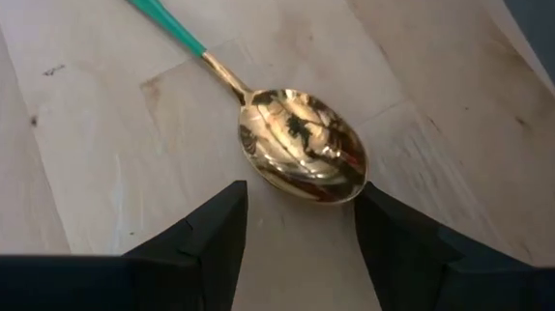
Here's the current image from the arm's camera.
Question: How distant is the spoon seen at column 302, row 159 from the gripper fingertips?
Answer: 1.9 centimetres

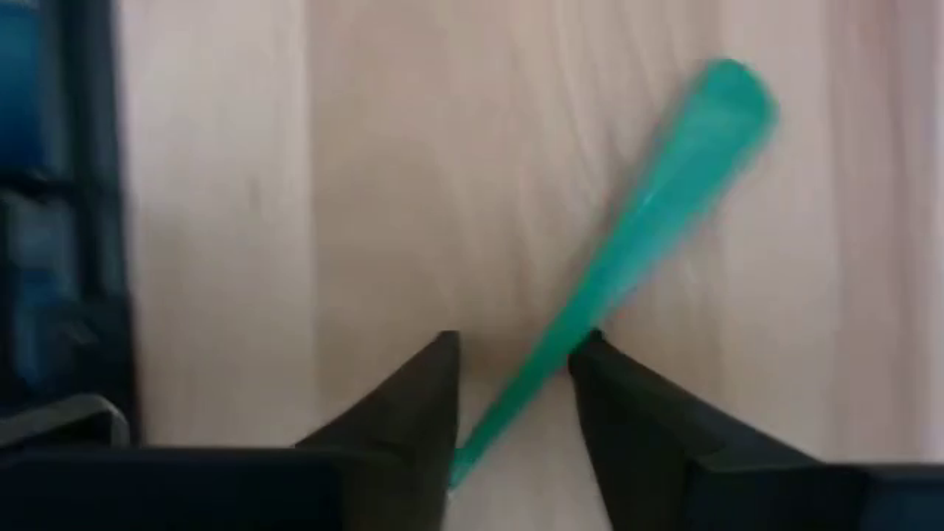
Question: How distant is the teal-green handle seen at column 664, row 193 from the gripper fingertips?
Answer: 4.6 centimetres

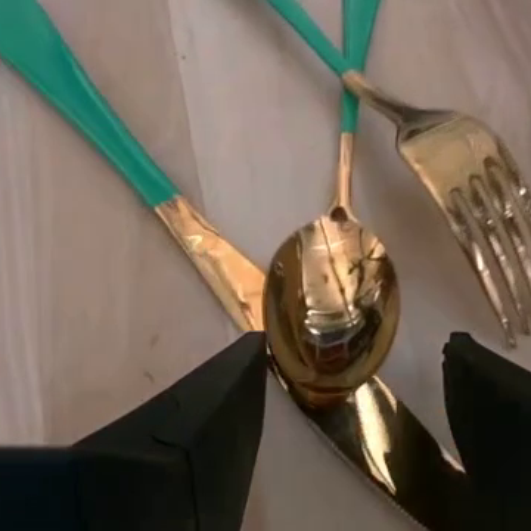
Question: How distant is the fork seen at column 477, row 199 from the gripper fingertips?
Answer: 5.0 centimetres

